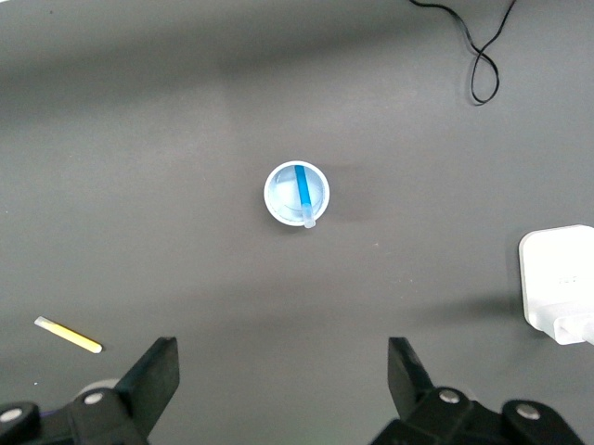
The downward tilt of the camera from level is 79 deg.
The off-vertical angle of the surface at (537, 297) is 86 deg.
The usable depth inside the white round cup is 8.7 centimetres.
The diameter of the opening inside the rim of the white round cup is 8.2 centimetres.
